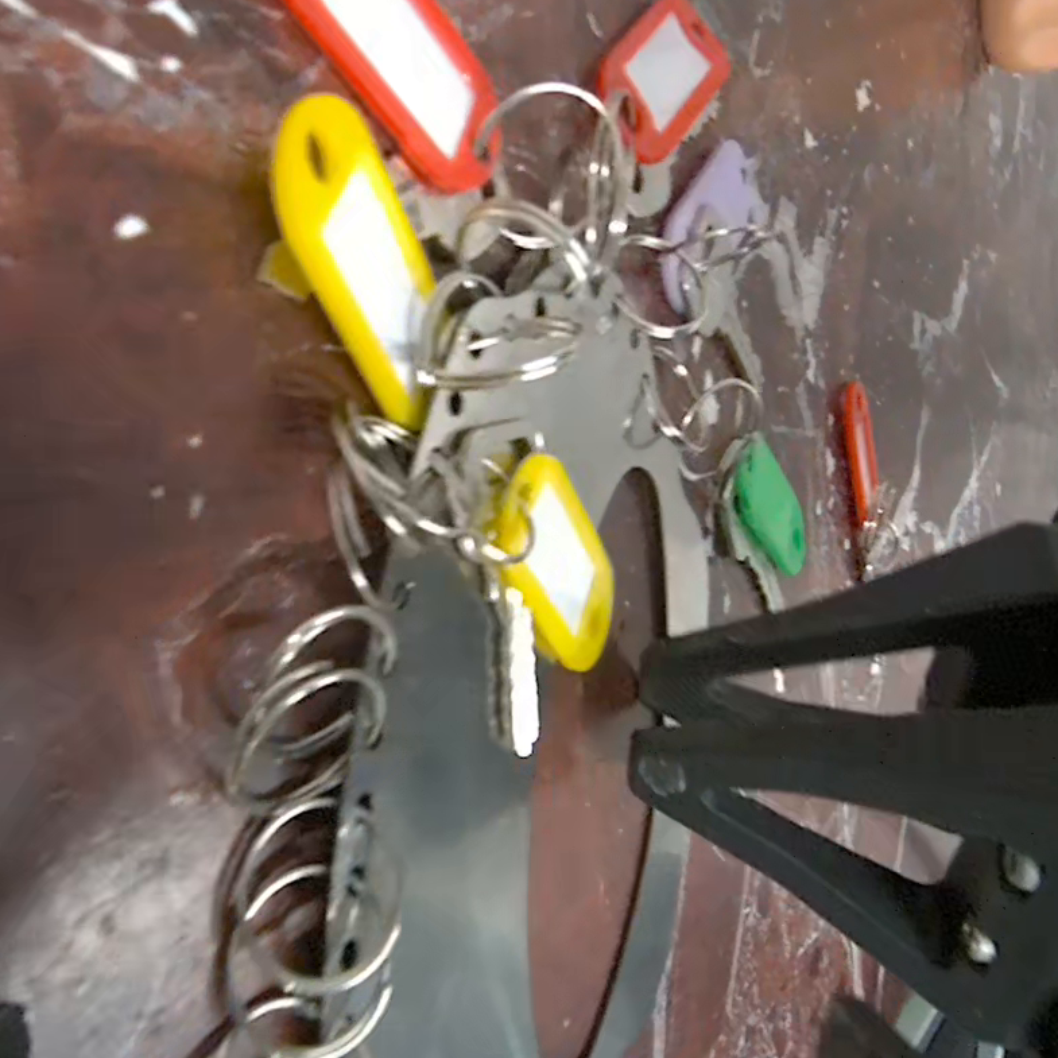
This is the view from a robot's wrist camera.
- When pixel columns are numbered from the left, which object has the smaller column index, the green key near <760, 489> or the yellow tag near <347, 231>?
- The yellow tag.
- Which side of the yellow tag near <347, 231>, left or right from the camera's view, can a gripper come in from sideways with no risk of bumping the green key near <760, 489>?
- Left.
